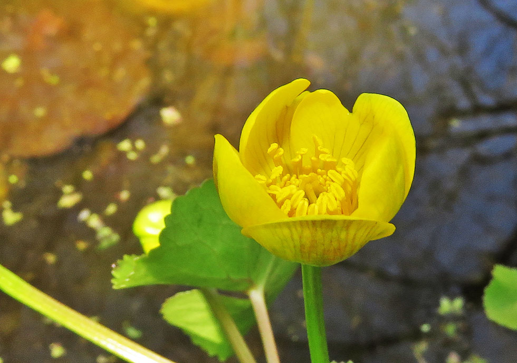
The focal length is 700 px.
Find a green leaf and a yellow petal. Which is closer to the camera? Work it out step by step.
Green leaf: at (203, 250), depth ≈ 12.9 cm
Yellow petal: at (318, 237), depth ≈ 10.1 cm
Comparison: 10.1 < 12.9
Closer: yellow petal
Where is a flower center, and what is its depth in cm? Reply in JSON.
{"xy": [312, 182], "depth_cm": 11.9}
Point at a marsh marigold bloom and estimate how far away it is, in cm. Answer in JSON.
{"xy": [316, 172], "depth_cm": 12.0}
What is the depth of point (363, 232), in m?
0.103
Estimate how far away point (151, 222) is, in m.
0.133
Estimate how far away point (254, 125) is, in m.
0.114
